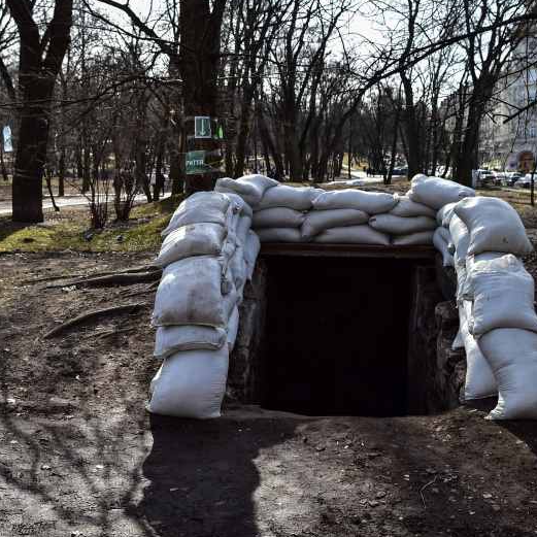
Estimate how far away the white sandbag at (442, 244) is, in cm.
542.6
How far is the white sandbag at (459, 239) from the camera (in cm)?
480.1
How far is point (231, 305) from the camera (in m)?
4.676
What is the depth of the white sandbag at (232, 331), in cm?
460.9
